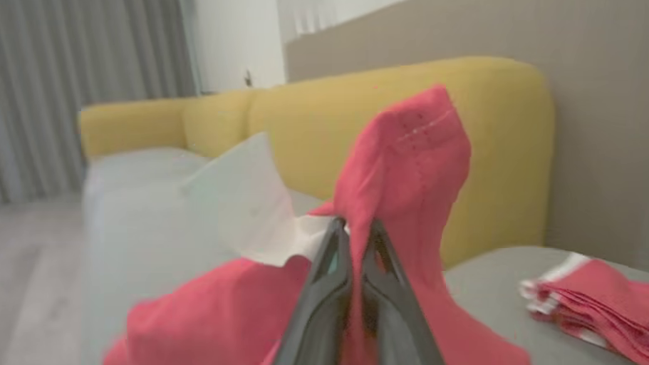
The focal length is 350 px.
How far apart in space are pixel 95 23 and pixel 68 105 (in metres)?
0.678

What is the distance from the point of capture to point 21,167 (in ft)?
9.066

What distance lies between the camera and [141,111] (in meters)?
2.375

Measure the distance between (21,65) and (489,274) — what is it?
3458 millimetres

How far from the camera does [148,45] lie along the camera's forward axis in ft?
10.177

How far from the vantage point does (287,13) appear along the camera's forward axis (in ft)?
5.703

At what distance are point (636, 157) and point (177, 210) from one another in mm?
1018

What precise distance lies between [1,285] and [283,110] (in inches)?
50.77

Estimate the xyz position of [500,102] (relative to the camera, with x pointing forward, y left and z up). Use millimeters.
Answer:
(610, -317, 145)

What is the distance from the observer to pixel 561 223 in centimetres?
75.9

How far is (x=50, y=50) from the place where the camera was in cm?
277.2

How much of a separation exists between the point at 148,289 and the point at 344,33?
3.776 feet

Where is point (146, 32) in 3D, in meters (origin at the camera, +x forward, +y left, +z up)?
(3.080, 1.484, 1.254)

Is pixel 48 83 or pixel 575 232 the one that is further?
pixel 48 83

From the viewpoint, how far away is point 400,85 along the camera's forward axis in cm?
74.8

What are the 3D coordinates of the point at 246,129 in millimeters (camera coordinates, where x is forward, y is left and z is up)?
(1539, 331, 225)

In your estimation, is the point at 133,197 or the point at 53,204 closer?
the point at 133,197

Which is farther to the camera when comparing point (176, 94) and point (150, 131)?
point (176, 94)

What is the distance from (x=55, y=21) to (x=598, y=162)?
352.3cm

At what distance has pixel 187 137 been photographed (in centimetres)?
243.8

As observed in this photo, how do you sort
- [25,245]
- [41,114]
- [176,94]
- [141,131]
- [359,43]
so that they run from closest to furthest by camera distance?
[359,43], [25,245], [141,131], [41,114], [176,94]

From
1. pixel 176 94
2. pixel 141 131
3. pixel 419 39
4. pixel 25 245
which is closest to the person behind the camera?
pixel 419 39

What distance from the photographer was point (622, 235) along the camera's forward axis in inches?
26.18
